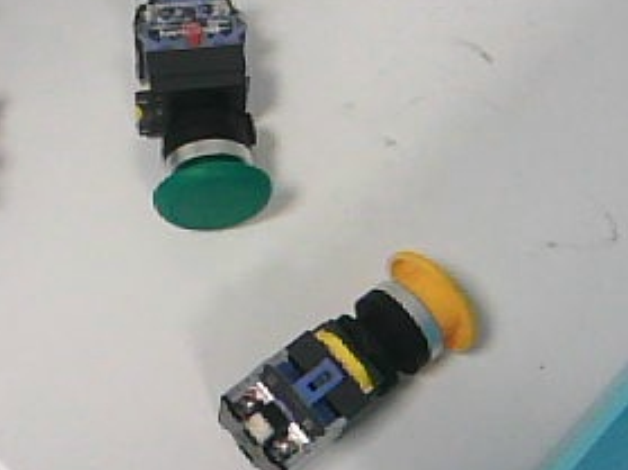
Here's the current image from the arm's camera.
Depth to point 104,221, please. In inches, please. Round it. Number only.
15
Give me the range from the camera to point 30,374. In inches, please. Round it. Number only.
14
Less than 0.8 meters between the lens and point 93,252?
yes
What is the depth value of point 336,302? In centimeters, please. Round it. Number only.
37
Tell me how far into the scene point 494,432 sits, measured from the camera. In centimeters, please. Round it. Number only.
36
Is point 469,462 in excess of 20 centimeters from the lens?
yes
